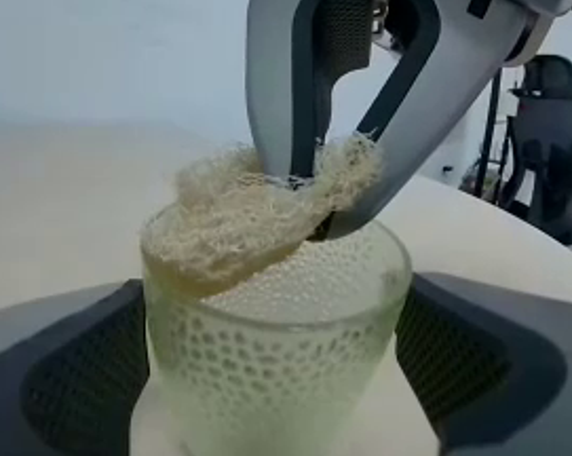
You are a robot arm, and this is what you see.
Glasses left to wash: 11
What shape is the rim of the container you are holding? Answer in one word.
Round

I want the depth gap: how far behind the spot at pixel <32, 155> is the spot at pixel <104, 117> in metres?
approx. 0.246 m

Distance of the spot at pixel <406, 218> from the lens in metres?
approx. 0.384 m

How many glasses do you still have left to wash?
11 glasses

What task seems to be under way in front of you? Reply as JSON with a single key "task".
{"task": "cleaning a glass with a scrubber"}

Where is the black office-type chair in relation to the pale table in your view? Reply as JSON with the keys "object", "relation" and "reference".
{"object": "black chair", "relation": "behind", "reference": "pale table"}

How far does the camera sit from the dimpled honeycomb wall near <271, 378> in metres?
approx. 0.078 m

